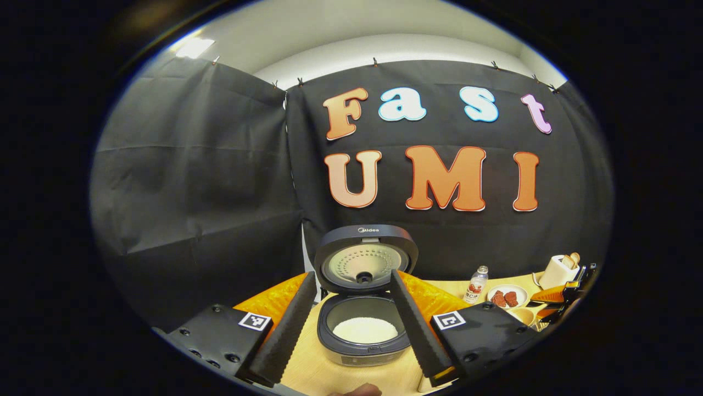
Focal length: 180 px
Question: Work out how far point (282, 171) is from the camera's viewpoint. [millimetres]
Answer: The camera is 1032 millimeters from point (282, 171).

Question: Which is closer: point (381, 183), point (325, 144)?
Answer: Point (381, 183) is closest.

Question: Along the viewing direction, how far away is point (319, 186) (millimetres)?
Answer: 1100 millimeters.

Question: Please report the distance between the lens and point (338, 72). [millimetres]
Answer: 903 millimeters, roughly.

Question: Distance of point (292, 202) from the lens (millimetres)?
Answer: About 1081 millimeters.

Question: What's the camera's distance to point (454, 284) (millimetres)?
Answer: Depth: 628 millimeters.

